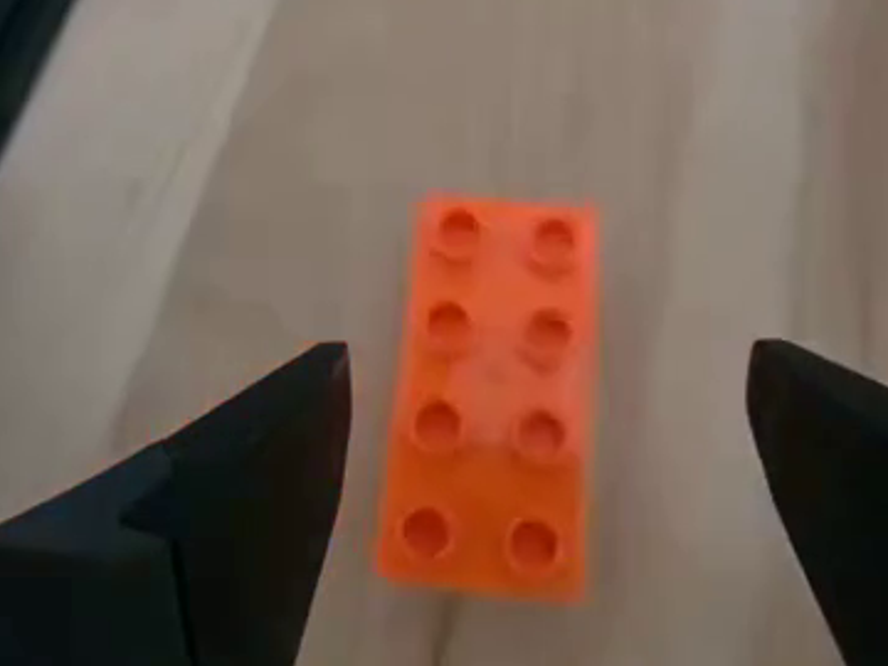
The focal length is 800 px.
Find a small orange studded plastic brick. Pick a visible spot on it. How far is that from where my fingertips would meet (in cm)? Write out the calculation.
Where the fingertips would meet: at (548, 373), depth ≈ 10.9 cm
Small orange studded plastic brick: at (497, 395), depth ≈ 12.8 cm
Ahead = object depth − fingertip depth = 12.8 − 10.9 = 1.9 cm
Right of the fingertips ≈ -0.6 cm
Down from the fingertips ≈ 0.7 cm
Total distance = √(ahead² + right² + down²) = √(1.9² + (-0.6)² + 0.7²) = 2.1 cm
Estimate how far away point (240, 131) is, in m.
0.167
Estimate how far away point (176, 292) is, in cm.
15.6
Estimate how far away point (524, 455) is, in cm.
12.4
